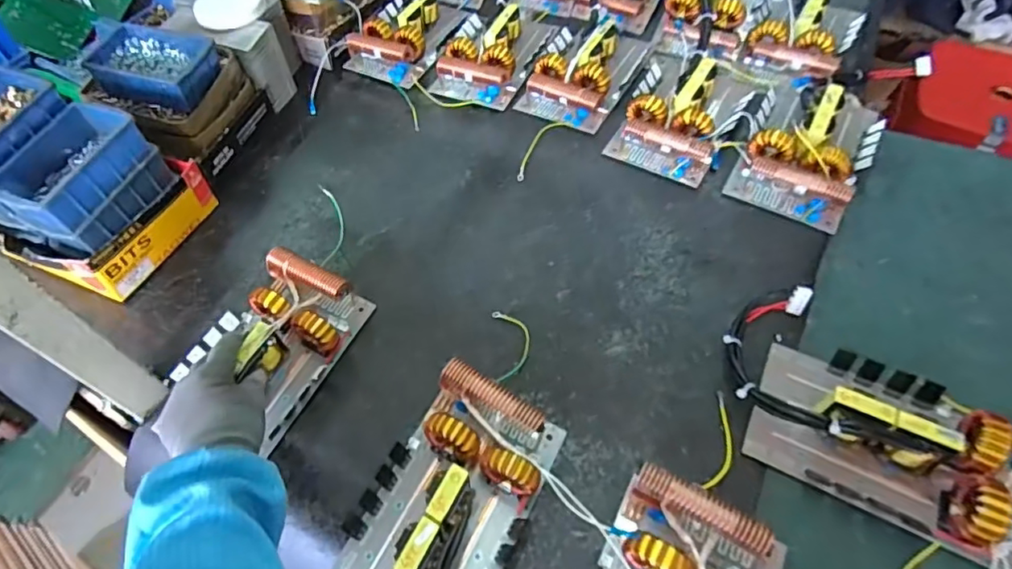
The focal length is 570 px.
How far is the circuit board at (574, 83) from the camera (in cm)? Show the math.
Edge pixels: (610, 18), (548, 121)
Physical size ≈ 17.9 cm
Size in pixels = √((610 − 548)² + (121 − 18)²) = 120 px
Depth = focal length × physical size / size in pixels = 570 × 17.9 / 120 = 85.0 cm
